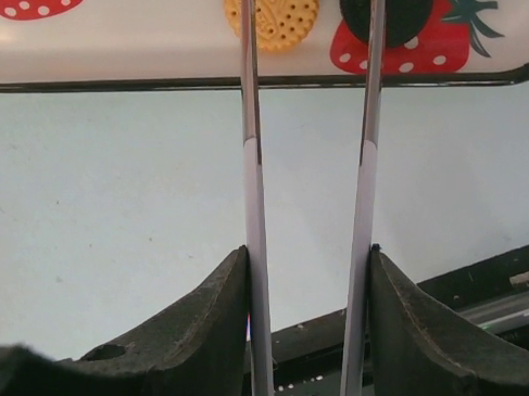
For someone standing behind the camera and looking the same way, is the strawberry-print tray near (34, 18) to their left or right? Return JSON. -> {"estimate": "left"}
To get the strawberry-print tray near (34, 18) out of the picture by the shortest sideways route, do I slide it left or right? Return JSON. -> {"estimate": "left"}
